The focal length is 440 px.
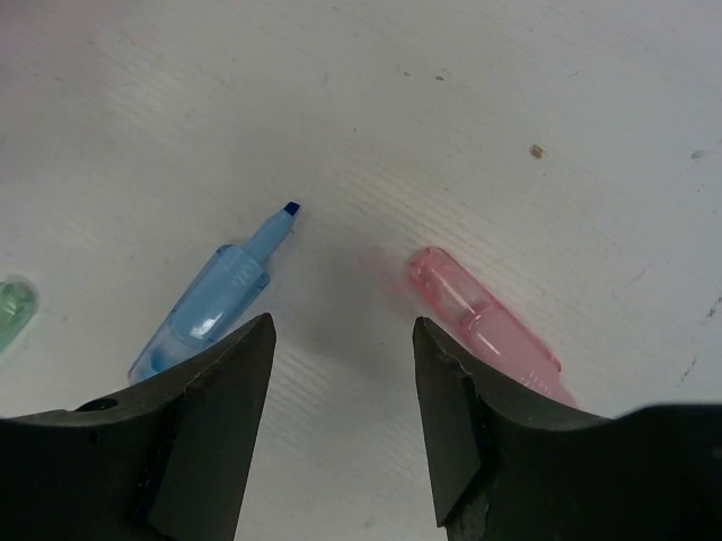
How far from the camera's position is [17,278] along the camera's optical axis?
0.698 feet

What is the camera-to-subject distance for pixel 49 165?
0.683 ft

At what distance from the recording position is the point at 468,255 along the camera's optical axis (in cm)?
20.6

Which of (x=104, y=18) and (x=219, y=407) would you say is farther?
(x=104, y=18)

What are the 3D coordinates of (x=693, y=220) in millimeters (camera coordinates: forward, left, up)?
(203, -154, 26)

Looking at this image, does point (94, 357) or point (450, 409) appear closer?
point (450, 409)

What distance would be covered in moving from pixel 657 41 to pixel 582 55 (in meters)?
0.03

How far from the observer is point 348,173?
205 mm

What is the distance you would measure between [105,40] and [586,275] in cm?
25.0

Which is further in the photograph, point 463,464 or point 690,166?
point 690,166

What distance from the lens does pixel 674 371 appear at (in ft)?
0.68

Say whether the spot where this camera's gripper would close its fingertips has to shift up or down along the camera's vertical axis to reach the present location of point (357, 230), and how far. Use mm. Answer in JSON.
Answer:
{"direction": "up", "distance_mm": 38}

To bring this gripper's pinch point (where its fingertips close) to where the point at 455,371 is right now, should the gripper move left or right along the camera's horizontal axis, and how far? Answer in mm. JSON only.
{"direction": "right", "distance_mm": 27}

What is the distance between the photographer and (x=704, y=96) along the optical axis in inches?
7.82

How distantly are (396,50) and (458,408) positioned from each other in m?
0.17

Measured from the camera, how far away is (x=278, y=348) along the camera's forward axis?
8.37 inches

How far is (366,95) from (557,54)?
0.09 m

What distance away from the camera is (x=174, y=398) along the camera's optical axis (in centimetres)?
7.8

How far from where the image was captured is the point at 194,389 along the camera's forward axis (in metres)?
0.08

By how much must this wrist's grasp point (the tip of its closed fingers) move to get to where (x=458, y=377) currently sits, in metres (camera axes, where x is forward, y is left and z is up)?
(-0.058, -0.027, -0.004)

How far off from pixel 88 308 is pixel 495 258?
0.647 ft

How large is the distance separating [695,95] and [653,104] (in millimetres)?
19

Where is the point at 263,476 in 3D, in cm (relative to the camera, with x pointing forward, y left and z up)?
(21.8, 4.9, -9.9)

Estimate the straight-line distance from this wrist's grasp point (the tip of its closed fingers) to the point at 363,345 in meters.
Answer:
0.06

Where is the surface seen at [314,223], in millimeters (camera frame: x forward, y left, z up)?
(207, 22, 25)
